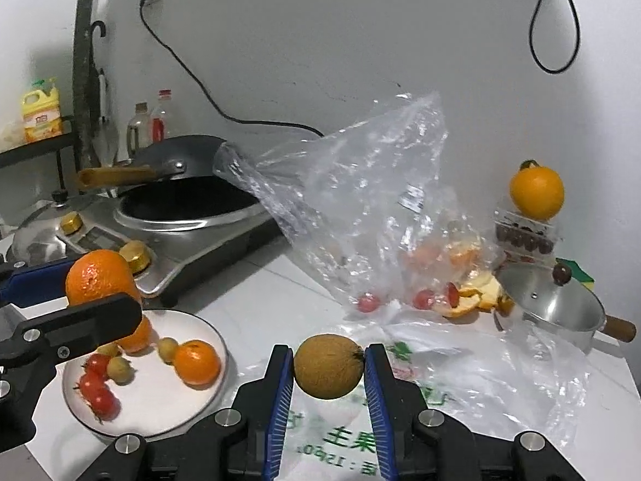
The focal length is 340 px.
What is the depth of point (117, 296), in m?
0.115
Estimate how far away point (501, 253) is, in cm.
49.8
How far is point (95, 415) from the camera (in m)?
0.235
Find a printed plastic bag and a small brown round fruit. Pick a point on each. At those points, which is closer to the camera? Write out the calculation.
Printed plastic bag: pixel (469, 378), depth: about 29.5 cm
Small brown round fruit: pixel (328, 365), depth: about 11.3 cm
Depths: 11.3 < 29.5
Closer: small brown round fruit
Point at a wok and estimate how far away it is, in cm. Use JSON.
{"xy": [202, 154], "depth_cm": 55.5}
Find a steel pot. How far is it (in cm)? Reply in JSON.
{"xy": [551, 310], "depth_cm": 36.2}
